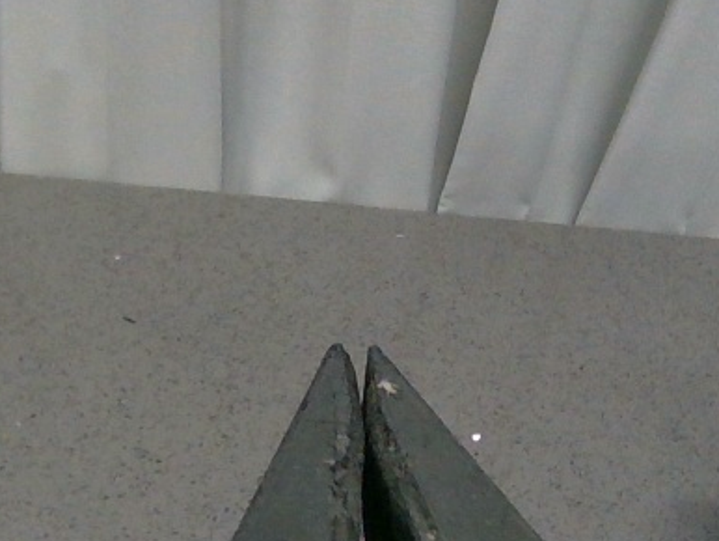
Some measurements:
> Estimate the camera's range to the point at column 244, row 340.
513 mm.
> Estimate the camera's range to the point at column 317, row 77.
612 mm.
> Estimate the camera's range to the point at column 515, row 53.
578 mm.
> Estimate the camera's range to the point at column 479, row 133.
620 mm.
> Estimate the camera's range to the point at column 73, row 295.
528 mm.
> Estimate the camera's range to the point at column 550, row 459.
468 mm.
